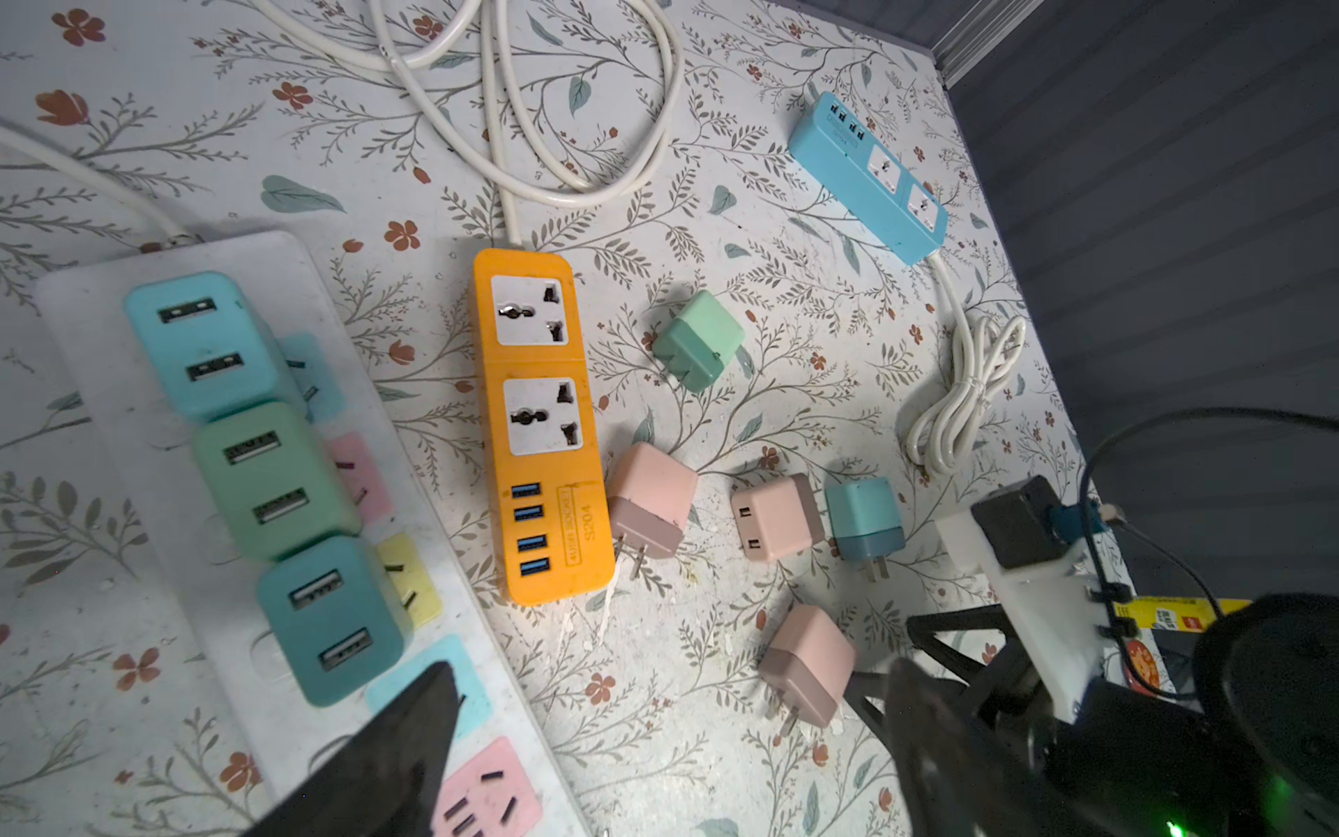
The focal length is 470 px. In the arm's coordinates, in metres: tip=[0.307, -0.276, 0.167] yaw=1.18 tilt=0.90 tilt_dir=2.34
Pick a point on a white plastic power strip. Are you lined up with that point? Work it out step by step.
White plastic power strip: at (159, 478)
Spot straight below the gripper: (526, 631)
Error right in the image ≈ -0.133 m
Error up in the image ≈ 0.051 m
Image right, in the arm's axes = (cos(yaw), sin(yaw)) = (cos(1.18), sin(1.18)) = (0.381, 0.925)
Image up, in the arm's axes = (-sin(yaw), cos(yaw)) = (-0.925, 0.381)
Move = error right × image right + error up × image up = -0.133 × (0.381, 0.925) + 0.051 × (-0.925, 0.381) = (-0.098, -0.104) m
New position = tip + move = (0.307, -0.276) + (-0.098, -0.104) = (0.209, -0.380) m
Distance to move = √((-0.098)² + (-0.104)²) = 0.143 m
Lined up (within 0.02 m)? 0.143 ≥ 0.02, so no
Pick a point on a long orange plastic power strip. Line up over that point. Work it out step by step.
Long orange plastic power strip: at (539, 427)
Spot straight below the gripper: (526, 631)
Error right in the image ≈ -0.008 m (as if seen from straight overhead; perspective puts the point's pixel right of the landing spot)
Error up in the image ≈ 0.085 m
Image right, in the arm's axes = (cos(yaw), sin(yaw)) = (cos(1.18), sin(1.18)) = (0.381, 0.925)
Image up, in the arm's axes = (-sin(yaw), cos(yaw)) = (-0.925, 0.381)
Move = error right × image right + error up × image up = -0.008 × (0.381, 0.925) + 0.085 × (-0.925, 0.381) = (-0.082, 0.025) m
New position = tip + move = (0.307, -0.276) + (-0.082, 0.025) = (0.225, -0.251) m
Distance to move = √((-0.082)² + 0.025²) = 0.086 m
Already lined up (within 0.02 m)? 0.086 ≥ 0.02, so no
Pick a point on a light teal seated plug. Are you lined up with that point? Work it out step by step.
Light teal seated plug: at (210, 340)
Spot straight below the gripper: (526, 631)
Error right in the image ≈ -0.113 m
Error up in the image ≈ 0.083 m
Image right, in the arm's axes = (cos(yaw), sin(yaw)) = (cos(1.18), sin(1.18)) = (0.381, 0.925)
Image up, in the arm's axes = (-sin(yaw), cos(yaw)) = (-0.925, 0.381)
Move = error right × image right + error up × image up = -0.113 × (0.381, 0.925) + 0.083 × (-0.925, 0.381) = (-0.120, -0.073) m
New position = tip + move = (0.307, -0.276) + (-0.120, -0.073) = (0.187, -0.349) m
Distance to move = √((-0.120)² + (-0.073)²) = 0.140 m
Lined up (within 0.02 m)? 0.140 ≥ 0.02, so no
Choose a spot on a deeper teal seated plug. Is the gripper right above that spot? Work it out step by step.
Deeper teal seated plug: at (330, 616)
Spot straight below the gripper: (526, 631)
Error right in the image ≈ -0.070 m
Error up in the image ≈ 0.011 m
Image right, in the arm's axes = (cos(yaw), sin(yaw)) = (cos(1.18), sin(1.18)) = (0.381, 0.925)
Image up, in the arm's axes = (-sin(yaw), cos(yaw)) = (-0.925, 0.381)
Move = error right × image right + error up × image up = -0.070 × (0.381, 0.925) + 0.011 × (-0.925, 0.381) = (-0.037, -0.061) m
New position = tip + move = (0.307, -0.276) + (-0.037, -0.061) = (0.270, -0.337) m
Distance to move = √((-0.037)² + (-0.061)²) = 0.071 m
Lined up (within 0.02 m)? 0.071 ≥ 0.02, so no
